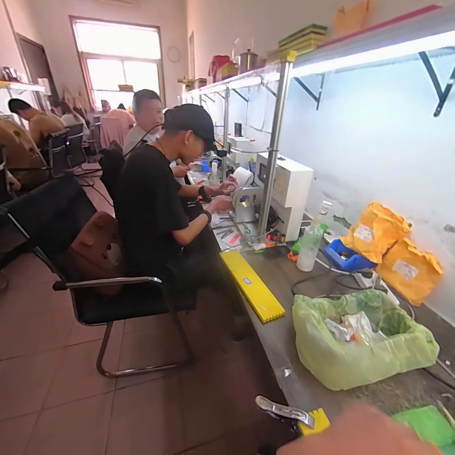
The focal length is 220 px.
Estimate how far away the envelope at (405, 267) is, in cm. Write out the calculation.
Edges: (388, 250), (434, 289)
Real span ≈ 20.2 cm
Apparent span = sqrt((434 - 388)^2 + (289 - 250)^2) = 60 px
Distance from the camera = focal length * real span / apparent span = 220 * 20.2 / 60 = 74.1 cm
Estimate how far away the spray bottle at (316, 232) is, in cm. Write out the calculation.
Edges: (324, 200), (302, 271)
Real span ≈ 27.7 cm
Apparent span = sqrt((324 - 302)^2 + (271 - 200)^2) = 74 px
Distance from the camera = focal length * real span / apparent span = 220 * 27.7 / 74 = 82.4 cm
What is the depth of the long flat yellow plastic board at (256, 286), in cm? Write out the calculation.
Edges: (229, 250), (275, 319)
Real span ≈ 29.9 cm
Apparent span = sqrt((275 - 229)^2 + (319 - 250)^2) = 83 px
Distance from the camera = focal length * real span / apparent span = 220 * 29.9 / 83 = 79.3 cm
